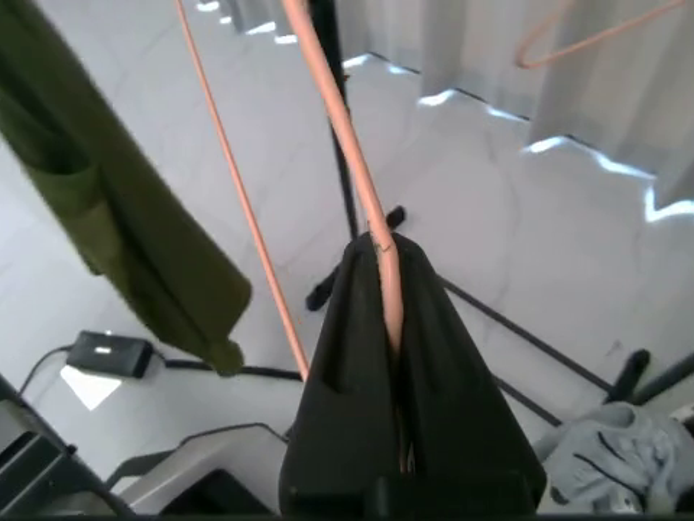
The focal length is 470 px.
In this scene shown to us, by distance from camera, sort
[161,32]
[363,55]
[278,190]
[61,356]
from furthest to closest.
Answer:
[161,32] > [363,55] > [278,190] > [61,356]

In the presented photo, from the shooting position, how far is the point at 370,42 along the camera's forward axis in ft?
5.75

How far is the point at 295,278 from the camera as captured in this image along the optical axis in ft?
4.34

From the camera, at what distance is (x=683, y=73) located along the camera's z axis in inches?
43.72

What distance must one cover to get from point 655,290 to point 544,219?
33.0 centimetres

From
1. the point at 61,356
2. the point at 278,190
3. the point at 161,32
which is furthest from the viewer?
the point at 161,32

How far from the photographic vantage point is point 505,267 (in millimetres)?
1269

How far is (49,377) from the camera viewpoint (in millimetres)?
1206

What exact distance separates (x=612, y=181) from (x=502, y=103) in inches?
16.57

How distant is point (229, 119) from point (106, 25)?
99.5 cm

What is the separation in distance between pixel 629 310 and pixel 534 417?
1.247 feet

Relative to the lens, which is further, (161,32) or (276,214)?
(161,32)

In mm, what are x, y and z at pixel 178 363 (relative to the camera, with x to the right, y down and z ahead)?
(-435, 267, 1200)

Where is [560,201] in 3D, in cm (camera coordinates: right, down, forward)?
(61.9, -17.0, 135.8)

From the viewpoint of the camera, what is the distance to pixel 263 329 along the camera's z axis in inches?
49.27

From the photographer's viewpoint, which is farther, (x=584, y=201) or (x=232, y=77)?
(x=232, y=77)

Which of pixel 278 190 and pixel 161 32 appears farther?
pixel 161 32

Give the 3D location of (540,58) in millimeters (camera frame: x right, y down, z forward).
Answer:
(549, -574, 1325)

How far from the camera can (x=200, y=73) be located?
5.971ft

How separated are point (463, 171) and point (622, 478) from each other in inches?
40.44

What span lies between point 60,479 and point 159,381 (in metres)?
0.80

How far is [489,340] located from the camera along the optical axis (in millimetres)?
1164

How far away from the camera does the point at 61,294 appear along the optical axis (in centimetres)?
134.0
